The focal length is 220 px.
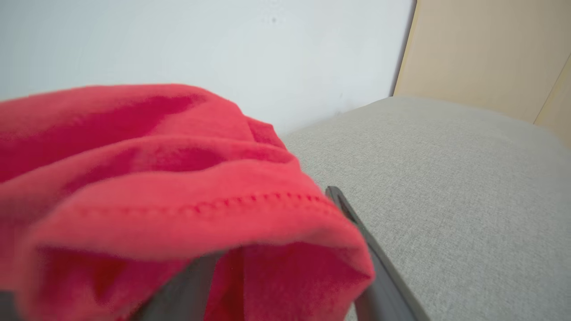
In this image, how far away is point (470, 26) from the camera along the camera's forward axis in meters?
0.73

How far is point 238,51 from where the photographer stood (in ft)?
1.35

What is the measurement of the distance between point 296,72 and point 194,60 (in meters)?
0.27

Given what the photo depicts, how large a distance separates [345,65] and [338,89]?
7.3 centimetres

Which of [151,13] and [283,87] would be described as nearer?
[151,13]

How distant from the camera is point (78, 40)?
25.5 cm

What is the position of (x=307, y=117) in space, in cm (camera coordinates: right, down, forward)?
(7.1, -17.8, 64.5)

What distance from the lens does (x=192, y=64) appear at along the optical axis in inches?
14.32

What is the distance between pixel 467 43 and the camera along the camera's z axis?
2.490 ft

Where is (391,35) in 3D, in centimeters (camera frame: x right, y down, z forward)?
(40.6, -53.8, 79.6)

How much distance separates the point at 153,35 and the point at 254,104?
22.5 cm

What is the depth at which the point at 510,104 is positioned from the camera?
72.6 centimetres

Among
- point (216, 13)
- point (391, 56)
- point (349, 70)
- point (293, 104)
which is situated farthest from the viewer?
point (391, 56)

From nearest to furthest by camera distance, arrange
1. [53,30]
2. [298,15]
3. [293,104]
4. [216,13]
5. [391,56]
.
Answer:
[53,30], [216,13], [298,15], [293,104], [391,56]

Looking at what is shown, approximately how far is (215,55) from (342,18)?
0.40m

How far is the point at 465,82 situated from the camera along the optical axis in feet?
2.66

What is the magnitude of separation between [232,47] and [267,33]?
0.292 ft

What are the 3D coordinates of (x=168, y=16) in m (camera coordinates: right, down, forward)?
(-0.170, -0.240, 0.312)

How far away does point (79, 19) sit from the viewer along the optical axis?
247 mm

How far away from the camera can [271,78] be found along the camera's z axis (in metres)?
0.49

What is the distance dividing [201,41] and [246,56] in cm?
9.5

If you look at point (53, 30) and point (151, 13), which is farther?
point (151, 13)

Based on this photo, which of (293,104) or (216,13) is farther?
(293,104)
